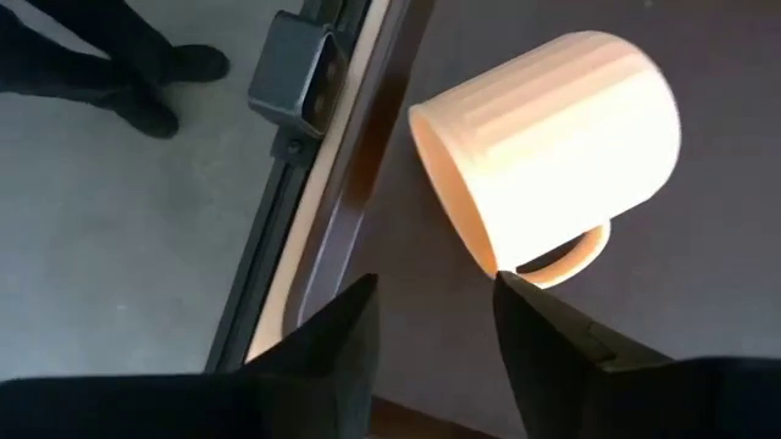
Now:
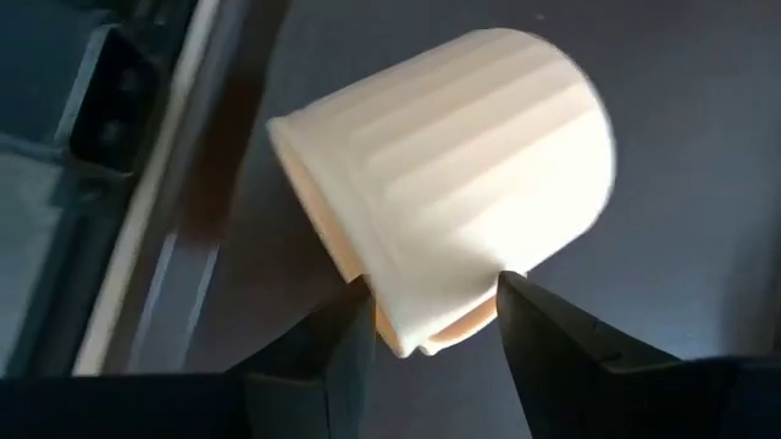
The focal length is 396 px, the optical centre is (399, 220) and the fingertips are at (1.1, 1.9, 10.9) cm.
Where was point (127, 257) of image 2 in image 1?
[312, 203]
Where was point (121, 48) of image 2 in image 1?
[330, 48]
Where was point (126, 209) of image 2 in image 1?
[314, 160]
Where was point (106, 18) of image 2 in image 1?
[327, 29]
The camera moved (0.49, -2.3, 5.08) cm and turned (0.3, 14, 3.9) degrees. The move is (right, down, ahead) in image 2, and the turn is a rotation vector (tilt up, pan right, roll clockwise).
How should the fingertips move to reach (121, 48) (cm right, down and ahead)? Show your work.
Match in image 1: (330, 48)
Lens distortion: small
Without the rotation = (330, 48) rotated by (-0.3, -14, -3.9) degrees = (211, 46)
Shift in x = 211 - 121 = 90 px
Pixels from centre = 211 - 399 = -188 px
Depth = (focal length * move right - pixels from centre * move ahead) / shift = (396 * 0.49 - (-188) * 5.08) / 90 = (194.04 - (-955.04)) / 90 = 1149.08 / 90 = 12.8 cm
Right of the camera: about -9.1 cm
Down from the camera: about -5.7 cm
Offset = (right, down, depth) - fingertips = (-9.1, -5.7, 12.8) - (1.1, 1.9, 10.9) = (-10.2, -7.6, 1.9) cm
If I closed now, would that point be between the fingertips? no
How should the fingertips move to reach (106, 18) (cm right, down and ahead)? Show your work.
Match in image 1: (327, 29)
Lens distortion: small
Without the rotation = (327, 29) rotated by (-0.3, -14, -3.9) degrees = (206, 25)
Shift in x = 206 - 106 = 100 px
Pixels from centre = 206 - 399 = -193 px
Depth = (focal length * move right - pixels from centre * move ahead) / shift = (396 * 0.49 - (-193) * 5.08) / 100 = (194.04 - (-980.44)) / 100 = 1174.48 / 100 = 11.7 cm
Right of the camera: about -8.8 cm
Down from the camera: about -6.1 cm
Offset = (right, down, depth) - fingertips = (-8.8, -6.1, 11.7) - (1.1, 1.9, 10.9) = (-9.9, -8.0, 0.8) cm
If I closed now, would that point be between the fingertips? no
